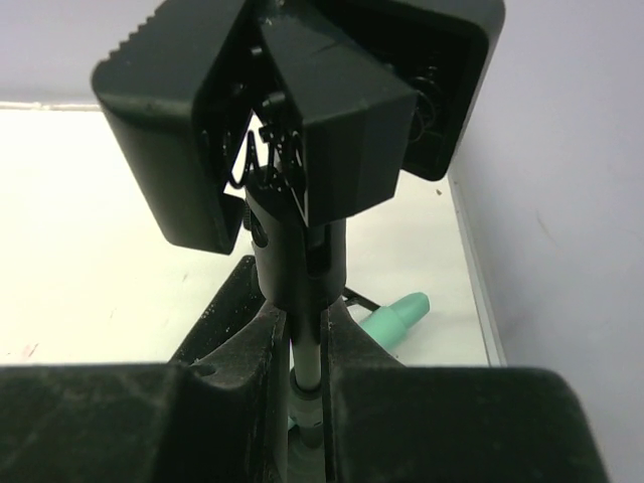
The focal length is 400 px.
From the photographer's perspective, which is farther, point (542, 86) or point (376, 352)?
point (542, 86)

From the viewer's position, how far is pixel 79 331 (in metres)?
0.346

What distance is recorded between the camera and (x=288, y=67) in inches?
2.43

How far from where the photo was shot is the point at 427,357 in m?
0.340

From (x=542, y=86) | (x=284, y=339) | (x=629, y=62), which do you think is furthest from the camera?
(x=542, y=86)

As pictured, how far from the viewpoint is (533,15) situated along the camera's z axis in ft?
1.116

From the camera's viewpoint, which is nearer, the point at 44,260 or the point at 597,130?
the point at 597,130

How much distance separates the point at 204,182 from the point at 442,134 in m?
0.049

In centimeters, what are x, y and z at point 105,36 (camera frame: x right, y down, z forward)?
(-25.6, -24.1, 45.5)

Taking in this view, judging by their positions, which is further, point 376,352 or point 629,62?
point 629,62

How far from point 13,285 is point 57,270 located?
0.129 feet

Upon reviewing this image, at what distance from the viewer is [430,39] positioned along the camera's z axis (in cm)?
6.8

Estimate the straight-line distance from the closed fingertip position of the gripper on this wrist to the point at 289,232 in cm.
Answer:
6.8

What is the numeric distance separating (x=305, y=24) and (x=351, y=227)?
34.9 centimetres

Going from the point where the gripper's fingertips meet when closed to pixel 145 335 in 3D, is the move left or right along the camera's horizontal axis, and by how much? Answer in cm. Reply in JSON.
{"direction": "left", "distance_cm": 15.2}

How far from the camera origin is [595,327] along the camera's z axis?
0.265m

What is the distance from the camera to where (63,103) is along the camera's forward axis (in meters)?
0.520

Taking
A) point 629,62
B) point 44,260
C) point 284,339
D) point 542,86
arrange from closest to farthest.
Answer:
point 284,339
point 629,62
point 542,86
point 44,260

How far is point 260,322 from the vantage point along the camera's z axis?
0.349 feet

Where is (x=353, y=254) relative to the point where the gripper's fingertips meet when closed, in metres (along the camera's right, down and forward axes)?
(0.035, -0.009, 0.249)

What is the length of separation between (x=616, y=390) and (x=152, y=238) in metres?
0.405

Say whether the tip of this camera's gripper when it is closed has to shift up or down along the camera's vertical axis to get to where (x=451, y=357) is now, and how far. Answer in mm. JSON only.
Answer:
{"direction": "down", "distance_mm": 79}

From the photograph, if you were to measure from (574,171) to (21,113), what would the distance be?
2.062 feet

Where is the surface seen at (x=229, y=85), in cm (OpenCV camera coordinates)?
(-1.6, -2.6, 6.5)

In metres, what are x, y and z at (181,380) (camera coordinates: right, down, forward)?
(-0.014, 0.013, 0.038)

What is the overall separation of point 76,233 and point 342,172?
1.406 feet

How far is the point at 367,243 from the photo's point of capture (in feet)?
1.331
